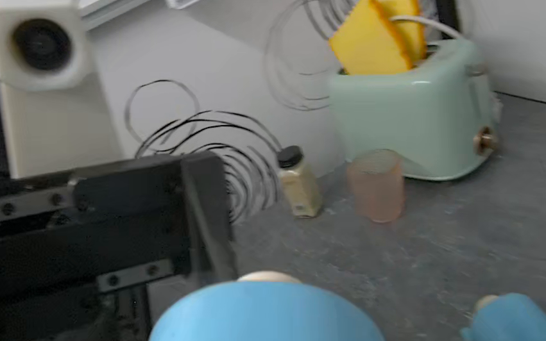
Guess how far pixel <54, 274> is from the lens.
196 millimeters
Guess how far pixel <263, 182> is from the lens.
843 millimeters
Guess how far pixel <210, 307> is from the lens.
83 millimeters
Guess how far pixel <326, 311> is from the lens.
84 millimeters
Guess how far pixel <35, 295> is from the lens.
190 millimeters
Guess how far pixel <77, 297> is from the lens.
197 millimeters
